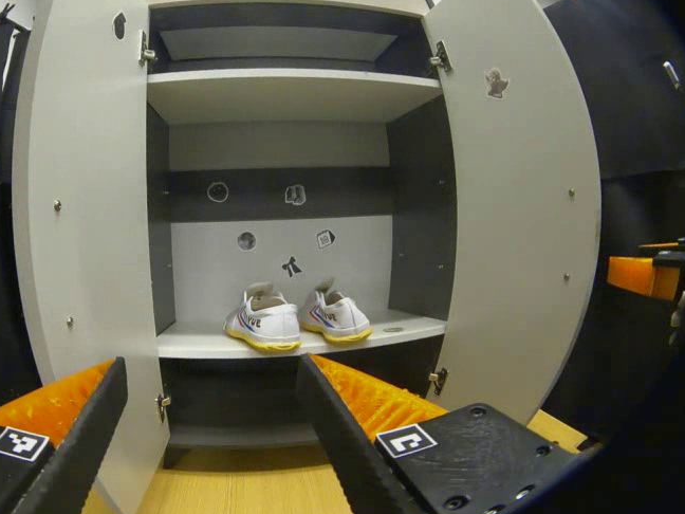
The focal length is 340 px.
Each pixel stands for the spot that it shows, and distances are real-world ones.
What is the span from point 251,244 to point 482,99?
51.7 centimetres

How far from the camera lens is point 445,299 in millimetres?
544

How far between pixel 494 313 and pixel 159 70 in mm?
645

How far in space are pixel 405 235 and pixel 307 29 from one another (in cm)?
47.4

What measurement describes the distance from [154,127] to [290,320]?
0.412 meters

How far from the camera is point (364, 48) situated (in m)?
0.559

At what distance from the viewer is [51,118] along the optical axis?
0.459ft

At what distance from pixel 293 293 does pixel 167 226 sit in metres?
0.304

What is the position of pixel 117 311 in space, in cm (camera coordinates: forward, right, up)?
(27.4, -21.3, -6.9)

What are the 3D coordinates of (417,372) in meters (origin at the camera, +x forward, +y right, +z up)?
(0.597, 0.155, -0.243)

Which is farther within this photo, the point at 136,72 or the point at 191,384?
the point at 191,384

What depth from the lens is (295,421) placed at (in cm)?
53.2

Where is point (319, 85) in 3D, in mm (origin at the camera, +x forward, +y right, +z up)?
(440, -16, 282)

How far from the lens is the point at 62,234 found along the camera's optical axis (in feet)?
0.562

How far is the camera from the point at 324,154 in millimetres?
672

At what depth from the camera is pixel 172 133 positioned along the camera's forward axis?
564 mm

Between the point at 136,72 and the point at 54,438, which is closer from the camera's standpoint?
the point at 54,438

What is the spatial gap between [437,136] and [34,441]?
0.600 m

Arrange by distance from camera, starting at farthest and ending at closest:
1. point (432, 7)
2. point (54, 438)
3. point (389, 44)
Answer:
point (389, 44)
point (432, 7)
point (54, 438)

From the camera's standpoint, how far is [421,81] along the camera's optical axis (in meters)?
0.450

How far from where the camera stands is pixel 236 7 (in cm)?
35.3

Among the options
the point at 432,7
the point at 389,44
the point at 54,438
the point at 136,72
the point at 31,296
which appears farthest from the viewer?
the point at 389,44
